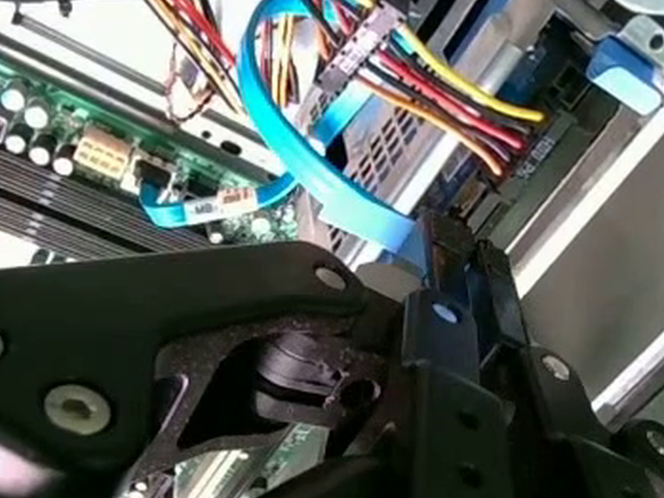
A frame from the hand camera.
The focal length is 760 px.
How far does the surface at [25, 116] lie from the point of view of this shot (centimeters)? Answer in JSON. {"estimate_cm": 29.6}
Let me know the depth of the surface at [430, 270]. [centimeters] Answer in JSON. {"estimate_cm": 13.9}
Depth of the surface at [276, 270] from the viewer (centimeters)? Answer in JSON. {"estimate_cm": 10.8}
